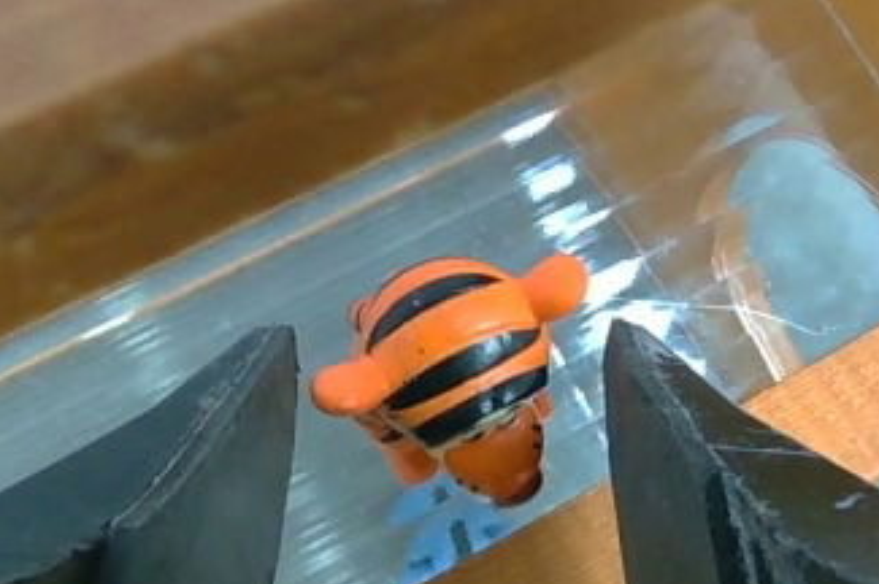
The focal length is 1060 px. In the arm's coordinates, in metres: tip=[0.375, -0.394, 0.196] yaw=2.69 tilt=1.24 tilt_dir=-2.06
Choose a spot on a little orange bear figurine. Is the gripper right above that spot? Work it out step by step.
Little orange bear figurine: at (444, 374)
Spot straight below the gripper: (445, 351)
Offset right in the picture ≈ -0.002 m
Offset up in the picture ≈ -0.009 m
Picture right, in the arm's axes = (cos(yaw), sin(yaw)) = (cos(2.69), sin(2.69)) = (-0.900, 0.436)
Picture up, in the arm's axes = (-sin(yaw), cos(yaw)) = (-0.436, -0.900)
Move = offset right × picture right + offset up × picture up = -0.002 × (-0.900, 0.436) + (-0.009) × (-0.436, -0.900) = (0.006, 0.007) m
New position = tip + move = (0.375, -0.394) + (0.006, 0.007) = (0.381, -0.387) m
Length of the move = √(0.006² + 0.007²) = 0.009 m
Lined up (within 0.02 m)? 0.009 < 0.02, so yes
